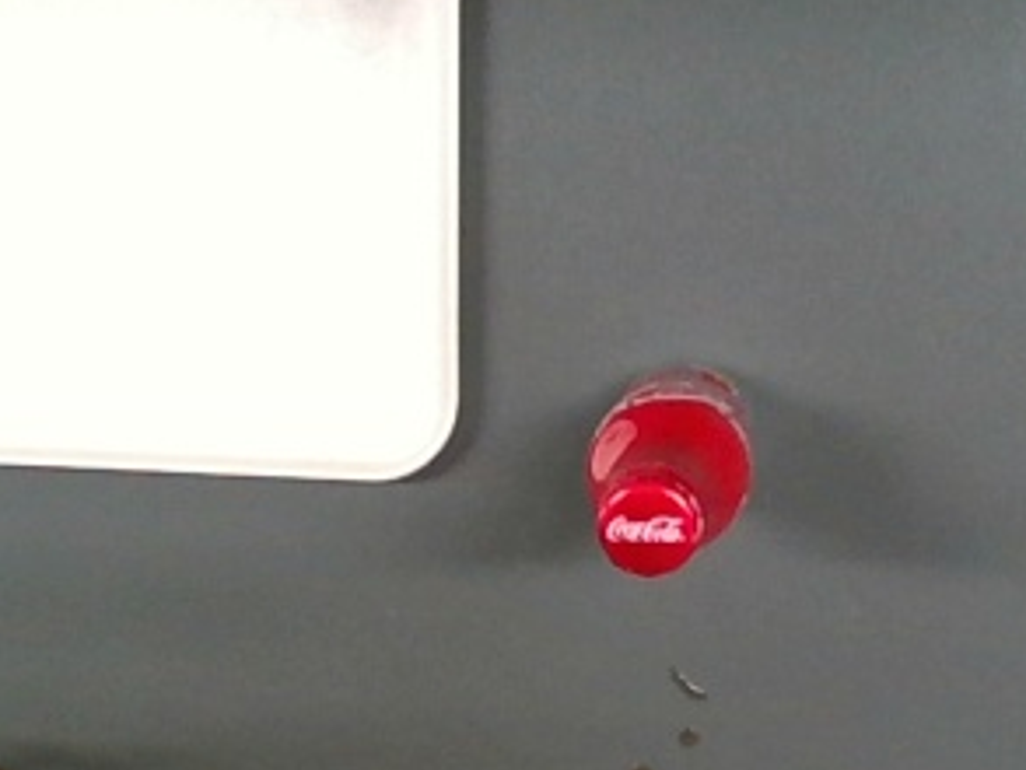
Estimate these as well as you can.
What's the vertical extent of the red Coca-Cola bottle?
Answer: It stands 18.6 centimeters high.
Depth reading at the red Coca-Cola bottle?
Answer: 36.6 centimeters from the camera.
